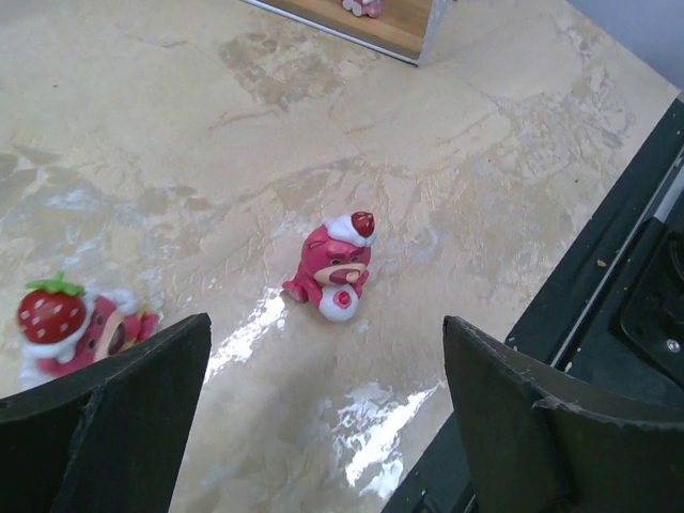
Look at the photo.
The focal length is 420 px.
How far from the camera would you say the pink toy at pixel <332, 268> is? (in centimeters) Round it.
~21 centimeters
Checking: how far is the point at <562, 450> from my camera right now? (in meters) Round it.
~0.07 meters
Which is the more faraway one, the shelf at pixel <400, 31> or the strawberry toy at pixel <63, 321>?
the shelf
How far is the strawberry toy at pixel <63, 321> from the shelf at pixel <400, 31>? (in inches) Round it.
~13 inches
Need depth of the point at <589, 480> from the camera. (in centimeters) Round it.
~6 centimeters
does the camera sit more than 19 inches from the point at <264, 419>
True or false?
false
